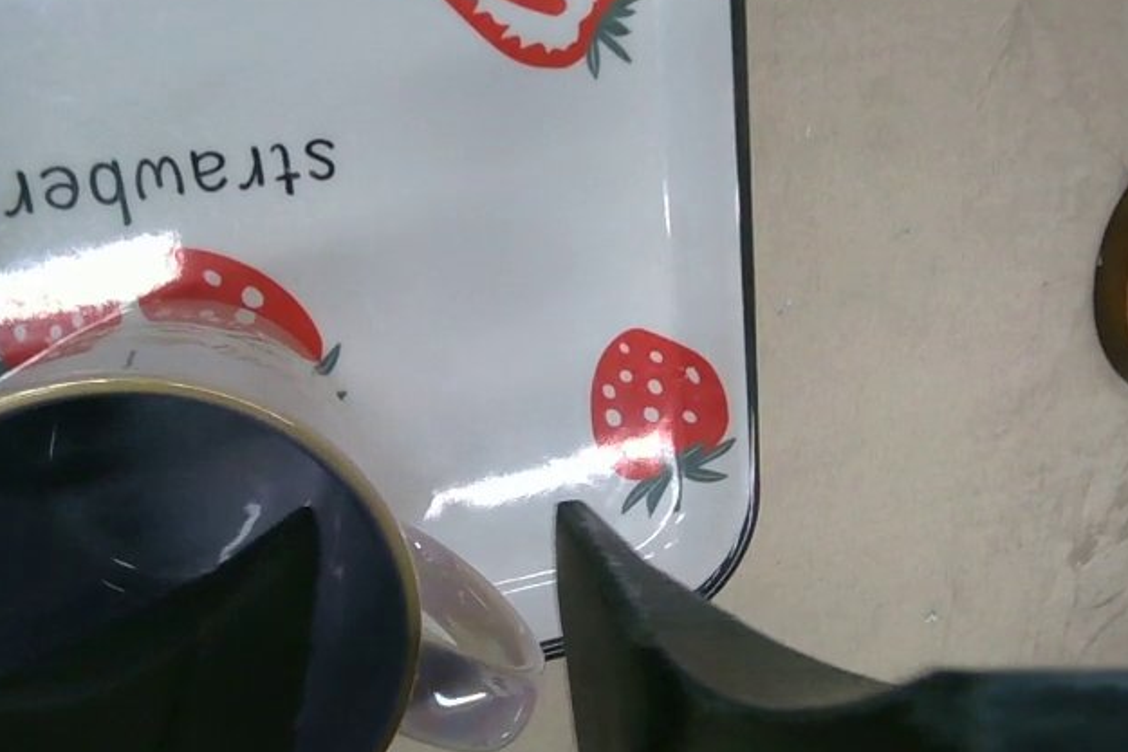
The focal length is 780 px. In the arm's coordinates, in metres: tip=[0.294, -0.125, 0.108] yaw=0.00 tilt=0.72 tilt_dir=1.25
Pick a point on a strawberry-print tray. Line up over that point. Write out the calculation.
Strawberry-print tray: at (394, 141)
Spot straight below the gripper: (375, 421)
Error right in the image ≈ 0.006 m
Error up in the image ≈ 0.081 m
Image right, in the arm's axes = (cos(yaw), sin(yaw)) = (cos(0.00), sin(0.00)) = (1.000, 0.000)
Image up, in the arm's axes = (-sin(yaw), cos(yaw)) = (0.000, 1.000)
Move = error right × image right + error up × image up = 0.006 × (1.000, 0.000) + 0.081 × (0.000, 1.000) = (0.006, 0.081) m
Target = tip + move = (0.294, -0.125) + (0.006, 0.081) = (0.300, -0.044) m
Length of the move = √(0.006² + 0.081²) = 0.081 m
Already lined up (within 0.02 m)? 0.081 ≥ 0.02, so no
